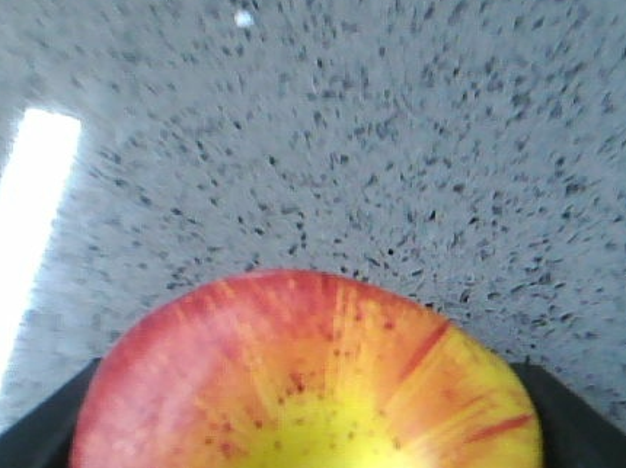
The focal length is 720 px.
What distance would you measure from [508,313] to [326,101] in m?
0.068

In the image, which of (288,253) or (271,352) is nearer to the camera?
(271,352)

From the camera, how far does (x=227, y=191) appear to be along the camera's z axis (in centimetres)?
17.6

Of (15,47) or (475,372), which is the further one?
(15,47)

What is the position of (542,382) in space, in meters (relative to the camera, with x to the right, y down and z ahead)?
(0.034, 0.022, 0.107)

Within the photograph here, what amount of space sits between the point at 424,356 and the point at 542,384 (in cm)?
2.1

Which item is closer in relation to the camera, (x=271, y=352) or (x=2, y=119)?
(x=271, y=352)

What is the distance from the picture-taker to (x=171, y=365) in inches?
3.79

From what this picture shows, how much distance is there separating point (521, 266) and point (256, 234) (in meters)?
0.063

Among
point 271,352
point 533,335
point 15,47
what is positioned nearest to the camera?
point 271,352

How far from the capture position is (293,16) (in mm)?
185

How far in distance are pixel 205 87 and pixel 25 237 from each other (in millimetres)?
57

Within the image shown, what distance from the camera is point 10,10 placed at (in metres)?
0.190

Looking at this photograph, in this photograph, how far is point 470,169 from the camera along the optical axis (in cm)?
17.4

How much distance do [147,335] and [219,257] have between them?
7.1cm

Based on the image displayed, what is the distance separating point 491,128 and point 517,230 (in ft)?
0.086

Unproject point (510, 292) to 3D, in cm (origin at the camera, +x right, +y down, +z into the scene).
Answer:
(4.6, 1.4, 16.8)

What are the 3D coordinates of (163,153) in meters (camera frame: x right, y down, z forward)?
(-0.037, -0.020, 0.179)

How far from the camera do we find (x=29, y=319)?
17.1 centimetres

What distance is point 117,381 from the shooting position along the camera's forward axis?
99mm

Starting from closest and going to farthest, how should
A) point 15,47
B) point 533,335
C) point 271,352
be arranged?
point 271,352
point 533,335
point 15,47

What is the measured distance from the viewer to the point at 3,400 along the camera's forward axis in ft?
0.549

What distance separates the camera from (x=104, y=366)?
0.102m
